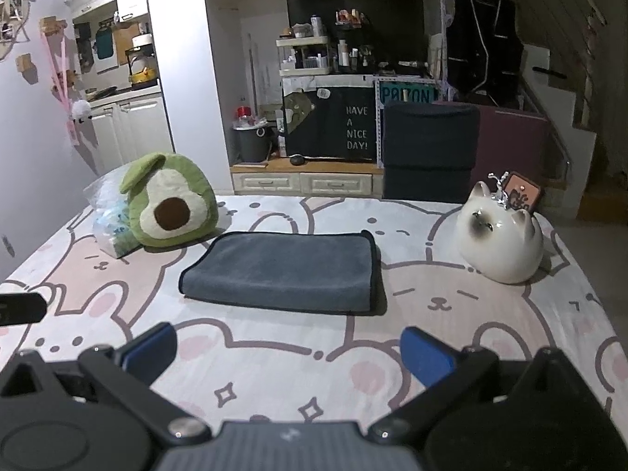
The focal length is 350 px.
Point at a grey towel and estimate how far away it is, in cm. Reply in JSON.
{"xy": [309, 273], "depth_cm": 53.1}
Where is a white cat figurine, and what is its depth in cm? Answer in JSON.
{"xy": [500, 241], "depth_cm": 45.8}
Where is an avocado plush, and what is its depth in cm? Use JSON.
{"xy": [172, 202], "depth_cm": 62.7}
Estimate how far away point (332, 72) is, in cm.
201.8
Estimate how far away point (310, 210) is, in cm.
73.0
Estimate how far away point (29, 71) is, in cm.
82.5
